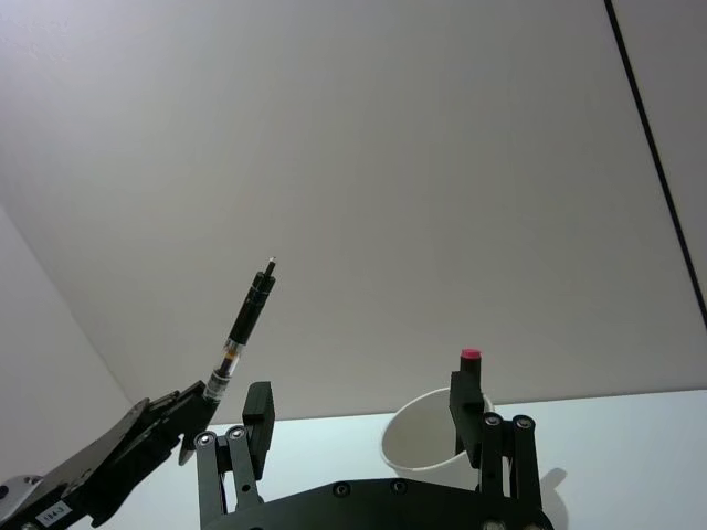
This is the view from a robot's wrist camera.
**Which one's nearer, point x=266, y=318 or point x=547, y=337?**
point x=547, y=337

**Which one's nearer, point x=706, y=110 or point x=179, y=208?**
point x=706, y=110

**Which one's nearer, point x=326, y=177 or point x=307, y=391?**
point x=326, y=177

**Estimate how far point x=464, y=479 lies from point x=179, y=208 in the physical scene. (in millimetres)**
around 482 mm

